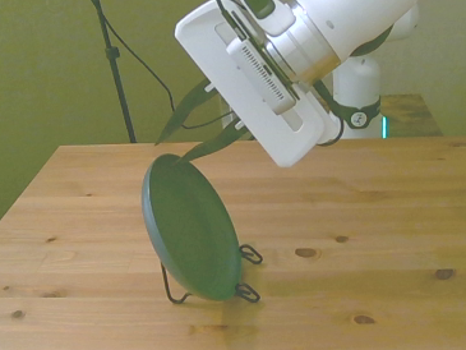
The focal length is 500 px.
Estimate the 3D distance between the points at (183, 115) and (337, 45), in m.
0.189
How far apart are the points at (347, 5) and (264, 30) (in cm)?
8.7
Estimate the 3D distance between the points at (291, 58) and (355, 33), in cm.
7.1
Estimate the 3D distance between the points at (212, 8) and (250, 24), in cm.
4.5
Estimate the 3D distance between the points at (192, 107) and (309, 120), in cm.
13.3
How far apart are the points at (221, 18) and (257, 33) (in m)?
0.043
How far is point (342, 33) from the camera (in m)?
0.510
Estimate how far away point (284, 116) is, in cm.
55.2
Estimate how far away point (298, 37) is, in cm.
50.6
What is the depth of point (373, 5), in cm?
49.7
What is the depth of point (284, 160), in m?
0.563
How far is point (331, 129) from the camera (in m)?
0.566
